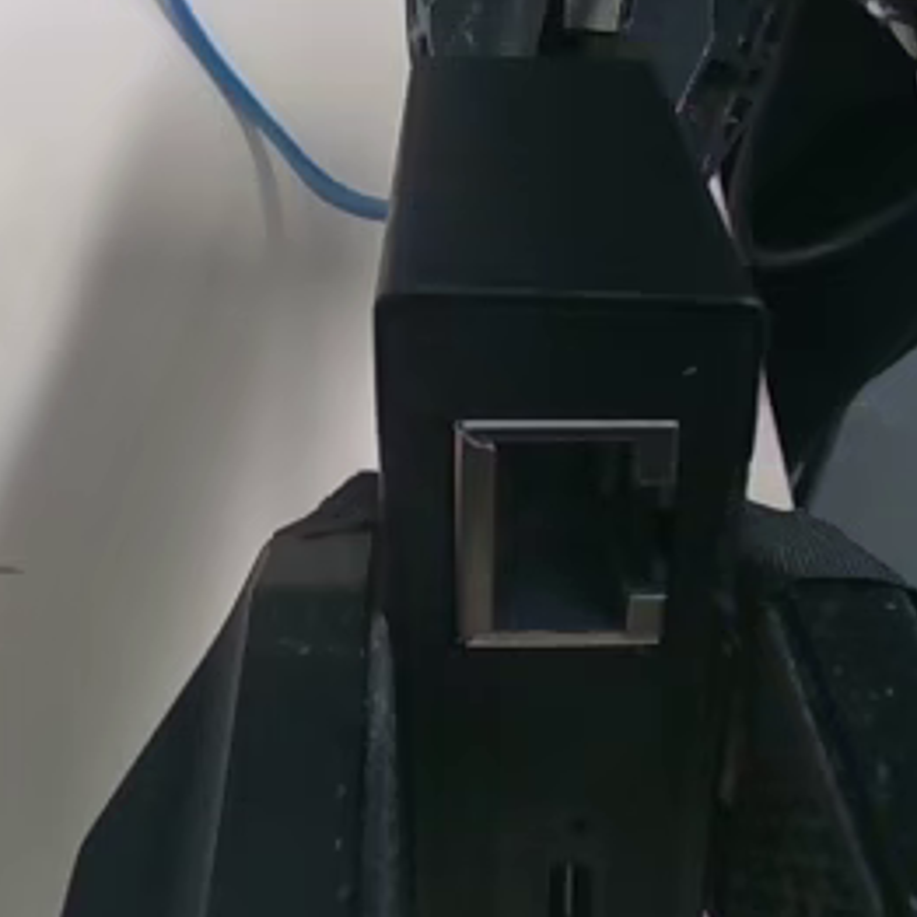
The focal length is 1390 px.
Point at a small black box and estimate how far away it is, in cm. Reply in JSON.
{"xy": [554, 512], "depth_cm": 7.6}
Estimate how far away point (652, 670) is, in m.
0.08
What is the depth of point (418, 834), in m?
0.08
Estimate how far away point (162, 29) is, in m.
0.40
